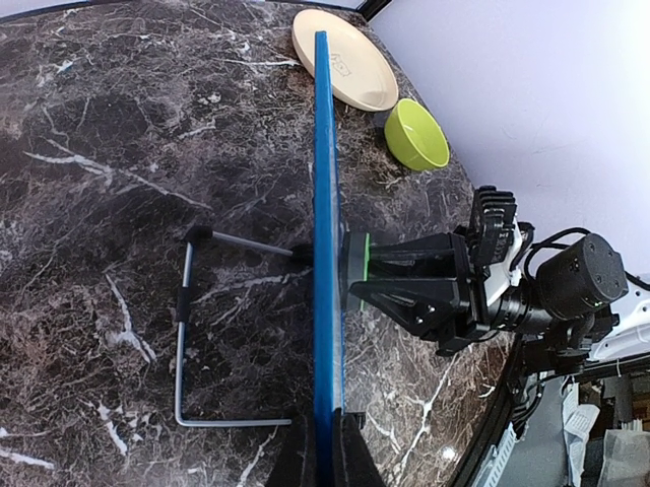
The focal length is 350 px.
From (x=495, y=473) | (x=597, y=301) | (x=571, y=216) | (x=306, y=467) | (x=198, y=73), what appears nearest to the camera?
(x=306, y=467)

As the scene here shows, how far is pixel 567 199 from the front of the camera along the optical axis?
0.572 metres

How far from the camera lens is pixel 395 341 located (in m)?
0.371

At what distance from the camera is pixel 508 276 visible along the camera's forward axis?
0.228 metres

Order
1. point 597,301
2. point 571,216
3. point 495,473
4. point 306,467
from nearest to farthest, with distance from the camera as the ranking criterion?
point 306,467
point 597,301
point 495,473
point 571,216

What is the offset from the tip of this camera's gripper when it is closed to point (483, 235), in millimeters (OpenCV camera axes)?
(104, -60, 112)

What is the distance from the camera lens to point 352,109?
464 mm

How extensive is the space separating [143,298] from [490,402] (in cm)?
49.6

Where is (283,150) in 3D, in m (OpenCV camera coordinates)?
(-0.034, -0.100, 0.361)

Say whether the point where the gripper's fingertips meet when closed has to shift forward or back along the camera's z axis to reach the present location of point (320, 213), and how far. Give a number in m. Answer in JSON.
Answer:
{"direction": "forward", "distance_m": 0.022}

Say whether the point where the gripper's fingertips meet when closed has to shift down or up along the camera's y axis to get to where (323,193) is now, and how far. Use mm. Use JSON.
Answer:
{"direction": "up", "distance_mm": 71}

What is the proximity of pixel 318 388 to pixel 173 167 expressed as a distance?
0.247m

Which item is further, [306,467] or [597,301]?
[597,301]

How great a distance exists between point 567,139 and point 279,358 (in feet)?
2.116

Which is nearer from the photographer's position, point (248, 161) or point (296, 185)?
point (248, 161)

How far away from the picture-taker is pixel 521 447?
0.479 m

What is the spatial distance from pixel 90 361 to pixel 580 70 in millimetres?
802

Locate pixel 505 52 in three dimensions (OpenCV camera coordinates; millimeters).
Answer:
(371, -378, 541)

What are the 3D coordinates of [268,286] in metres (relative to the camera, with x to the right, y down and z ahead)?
(-0.041, 0.036, 0.300)

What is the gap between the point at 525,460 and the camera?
477 mm

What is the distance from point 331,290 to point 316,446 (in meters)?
0.046

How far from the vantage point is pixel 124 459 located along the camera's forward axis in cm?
18.4

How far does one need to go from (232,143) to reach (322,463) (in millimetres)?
300

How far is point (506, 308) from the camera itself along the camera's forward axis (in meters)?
0.256

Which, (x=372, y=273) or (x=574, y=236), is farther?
(x=574, y=236)

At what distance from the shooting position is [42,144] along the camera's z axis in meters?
0.210

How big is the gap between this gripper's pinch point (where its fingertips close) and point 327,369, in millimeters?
19
